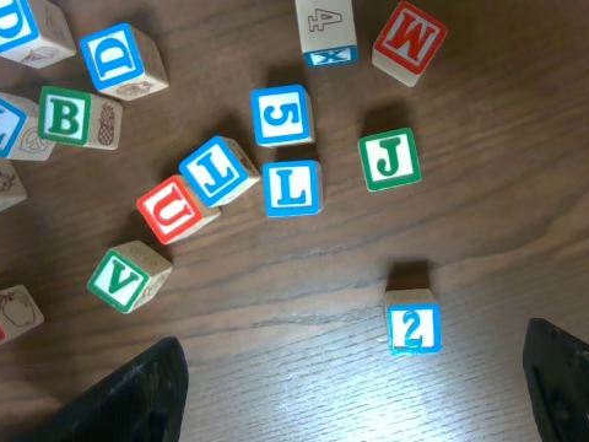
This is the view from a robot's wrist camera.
Shove the cube at [23, 23] away from the red-faced block at [173, 210]: does it go right or left in this picture? Answer: left
Suppose another picture is butted against this photo's right edge. Is the red-faced block at [173, 210] nearer that shared border than the opposite edge? Answer: no
